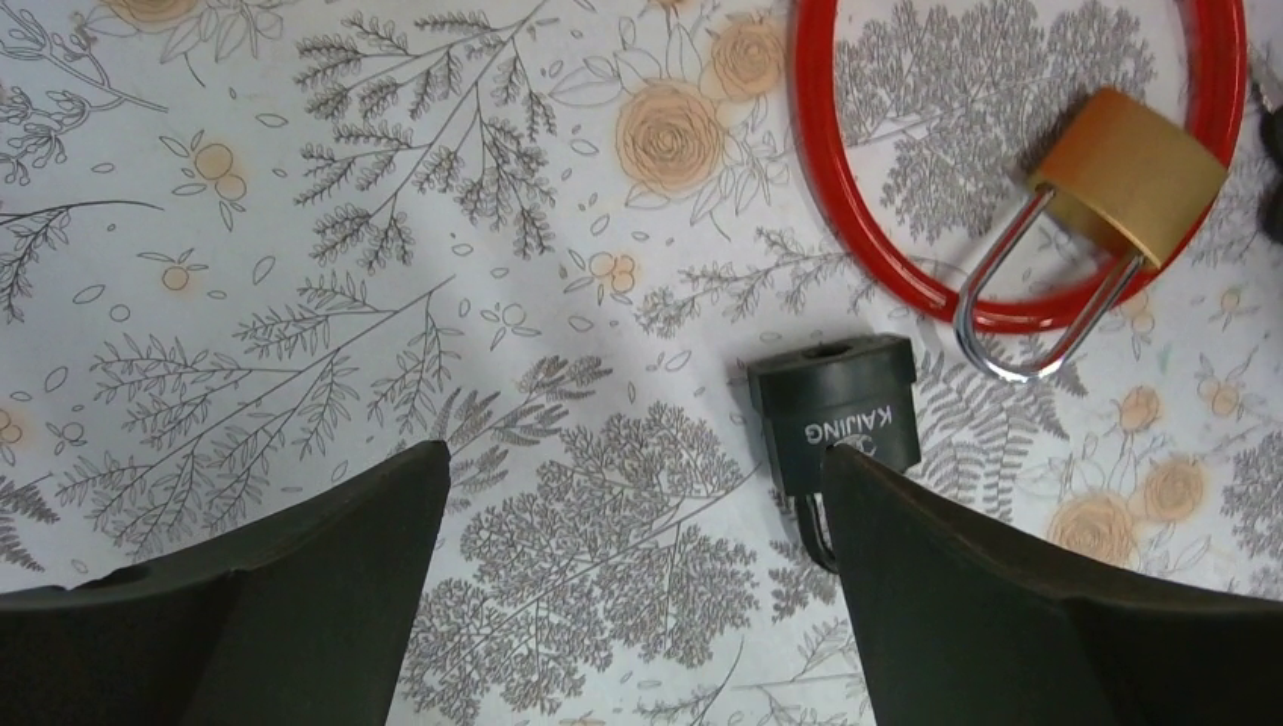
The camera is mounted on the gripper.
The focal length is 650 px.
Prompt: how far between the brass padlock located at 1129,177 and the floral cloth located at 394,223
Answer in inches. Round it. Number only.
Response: 10

